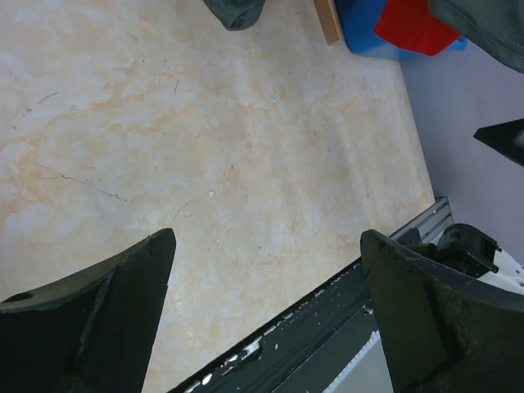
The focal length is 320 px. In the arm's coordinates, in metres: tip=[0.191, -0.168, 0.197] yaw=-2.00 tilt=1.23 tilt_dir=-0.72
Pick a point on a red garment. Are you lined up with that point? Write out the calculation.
Red garment: at (406, 24)
Spot straight below the gripper: (138, 258)
Error right in the image ~ 0.179 m
Error up in the image ~ 0.227 m
Image right, in the arm's axes = (cos(yaw), sin(yaw)) = (cos(-2.00), sin(-2.00)) = (-0.416, -0.909)
Image up, in the arm's axes = (-sin(yaw), cos(yaw)) = (0.909, -0.416)
Move = error right * image right + error up * image up = 0.179 * (-0.416, -0.909) + 0.227 * (0.909, -0.416) = (0.132, -0.257) m
New position = tip + move = (0.191, -0.168) + (0.132, -0.257) = (0.323, -0.425) m
Distance to move = sqrt(0.132**2 + (-0.257)**2) = 0.289 m
Lined up (within 0.02 m)? 0.289 >= 0.02, so no
